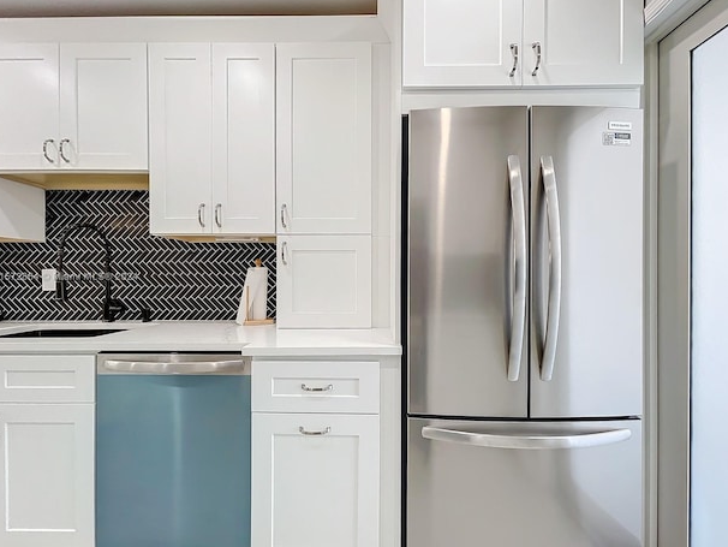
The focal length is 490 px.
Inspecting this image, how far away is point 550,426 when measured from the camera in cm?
172

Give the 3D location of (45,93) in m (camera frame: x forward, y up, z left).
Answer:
(2.28, 0.83, 1.48)

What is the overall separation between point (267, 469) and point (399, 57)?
1617 millimetres

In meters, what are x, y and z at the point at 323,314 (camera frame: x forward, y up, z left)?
(2.31, -0.19, 0.19)

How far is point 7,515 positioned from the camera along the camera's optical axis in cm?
194

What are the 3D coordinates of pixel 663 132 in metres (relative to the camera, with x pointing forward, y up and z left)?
(1.83, 0.53, -1.13)

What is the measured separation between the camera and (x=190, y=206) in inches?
89.9

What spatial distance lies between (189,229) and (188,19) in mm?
974

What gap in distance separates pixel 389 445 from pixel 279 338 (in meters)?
0.63

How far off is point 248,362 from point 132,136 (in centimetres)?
122

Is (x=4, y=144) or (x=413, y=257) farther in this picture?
(x=4, y=144)

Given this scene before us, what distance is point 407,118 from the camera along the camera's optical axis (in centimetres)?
181

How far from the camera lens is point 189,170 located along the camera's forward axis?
7.47 ft

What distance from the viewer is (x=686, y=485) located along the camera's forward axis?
1.73m

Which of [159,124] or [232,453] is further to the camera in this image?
[159,124]

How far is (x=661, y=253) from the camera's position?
1.85 meters

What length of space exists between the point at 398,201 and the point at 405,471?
1.01m

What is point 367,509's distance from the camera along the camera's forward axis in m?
1.80

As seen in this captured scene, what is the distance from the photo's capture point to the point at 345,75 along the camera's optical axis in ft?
7.41

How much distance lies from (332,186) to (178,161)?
722mm

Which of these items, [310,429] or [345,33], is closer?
[310,429]
